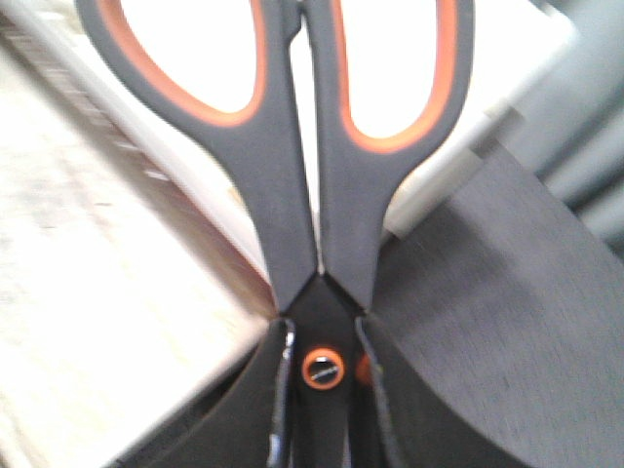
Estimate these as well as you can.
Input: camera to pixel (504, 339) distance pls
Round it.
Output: Around 51 centimeters.
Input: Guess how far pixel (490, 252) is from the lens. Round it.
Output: I'd say 56 centimeters.
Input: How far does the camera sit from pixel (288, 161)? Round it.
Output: Close to 10 centimeters.
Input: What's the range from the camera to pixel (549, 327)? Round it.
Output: About 54 centimeters from the camera.
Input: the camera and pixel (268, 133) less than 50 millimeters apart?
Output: no
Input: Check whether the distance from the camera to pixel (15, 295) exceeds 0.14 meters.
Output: yes
